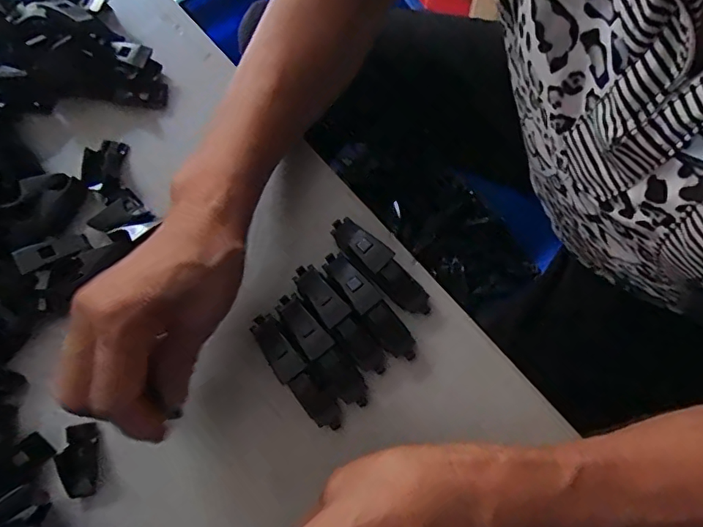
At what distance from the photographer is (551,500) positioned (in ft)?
0.755

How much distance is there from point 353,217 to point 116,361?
16.3 centimetres

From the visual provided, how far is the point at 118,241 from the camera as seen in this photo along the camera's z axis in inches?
12.95

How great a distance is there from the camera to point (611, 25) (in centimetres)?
21.4

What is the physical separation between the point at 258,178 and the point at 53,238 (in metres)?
0.156

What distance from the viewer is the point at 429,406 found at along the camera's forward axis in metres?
0.307

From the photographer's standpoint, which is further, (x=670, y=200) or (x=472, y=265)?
(x=472, y=265)

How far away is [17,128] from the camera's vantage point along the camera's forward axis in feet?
1.189

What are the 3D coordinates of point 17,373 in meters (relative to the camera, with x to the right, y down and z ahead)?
(-0.212, 0.070, 0.333)

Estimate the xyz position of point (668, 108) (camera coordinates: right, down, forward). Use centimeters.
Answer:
(13.4, -6.5, 20.4)

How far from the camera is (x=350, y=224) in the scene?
1.077 ft

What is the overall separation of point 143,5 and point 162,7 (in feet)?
0.045

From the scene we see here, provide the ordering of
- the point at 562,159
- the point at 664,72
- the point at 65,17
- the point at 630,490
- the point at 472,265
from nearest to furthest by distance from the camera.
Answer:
the point at 664,72 → the point at 630,490 → the point at 562,159 → the point at 65,17 → the point at 472,265

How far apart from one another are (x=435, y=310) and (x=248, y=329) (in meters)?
0.119

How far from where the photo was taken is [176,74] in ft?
1.236

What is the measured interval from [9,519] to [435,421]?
0.248 meters

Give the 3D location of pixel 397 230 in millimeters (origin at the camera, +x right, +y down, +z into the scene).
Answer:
(75, -54, 811)

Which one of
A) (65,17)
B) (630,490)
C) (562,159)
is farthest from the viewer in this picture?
(65,17)

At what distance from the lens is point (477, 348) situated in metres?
0.310

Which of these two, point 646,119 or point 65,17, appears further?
point 65,17

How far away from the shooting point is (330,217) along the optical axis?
0.337 meters

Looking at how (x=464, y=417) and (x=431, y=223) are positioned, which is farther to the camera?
(x=431, y=223)
